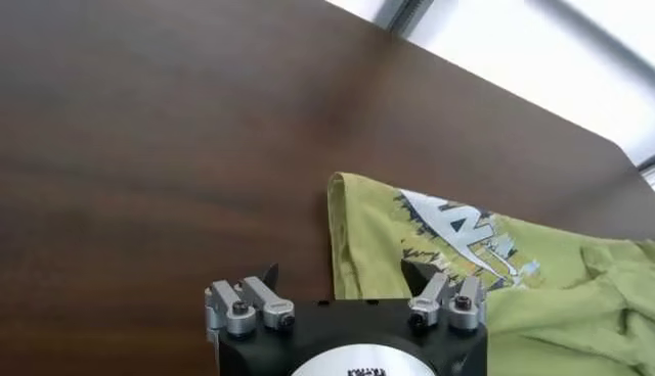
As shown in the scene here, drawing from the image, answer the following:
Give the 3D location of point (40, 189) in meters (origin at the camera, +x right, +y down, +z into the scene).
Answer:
(-0.186, 0.000, 0.214)

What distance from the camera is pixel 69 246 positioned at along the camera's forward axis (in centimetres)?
20.8

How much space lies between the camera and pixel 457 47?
2.548 ft

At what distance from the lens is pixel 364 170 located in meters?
0.368

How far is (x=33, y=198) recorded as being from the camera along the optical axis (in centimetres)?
21.1

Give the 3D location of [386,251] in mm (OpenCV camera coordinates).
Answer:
(51, 56, 300)

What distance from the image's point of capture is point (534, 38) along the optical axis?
2.558ft

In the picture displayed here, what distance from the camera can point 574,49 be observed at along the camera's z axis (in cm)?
81.3

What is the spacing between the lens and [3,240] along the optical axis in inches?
7.73

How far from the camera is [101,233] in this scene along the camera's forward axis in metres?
0.218

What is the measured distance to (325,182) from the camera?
1.085ft
